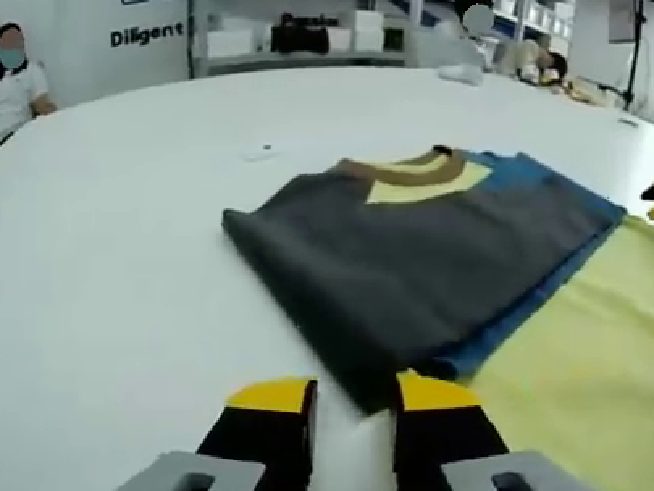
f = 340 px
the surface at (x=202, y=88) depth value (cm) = 64.7
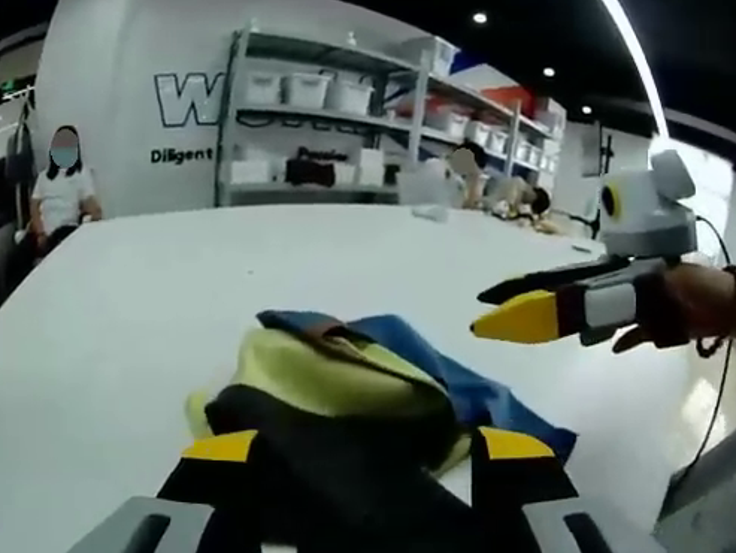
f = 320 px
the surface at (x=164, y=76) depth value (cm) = 171.5
